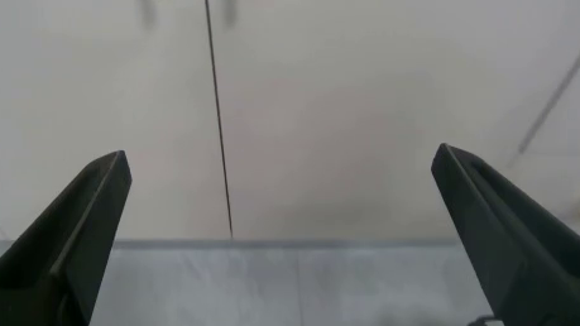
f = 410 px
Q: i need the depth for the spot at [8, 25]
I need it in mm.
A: 419 millimeters
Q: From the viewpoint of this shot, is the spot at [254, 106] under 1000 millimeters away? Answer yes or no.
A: yes
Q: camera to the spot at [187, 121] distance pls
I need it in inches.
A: 21.2 inches
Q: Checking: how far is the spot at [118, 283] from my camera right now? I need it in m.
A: 0.826 meters
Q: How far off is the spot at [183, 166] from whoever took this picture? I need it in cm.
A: 60.2 centimeters
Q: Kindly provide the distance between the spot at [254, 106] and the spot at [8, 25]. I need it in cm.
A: 28.9 centimeters
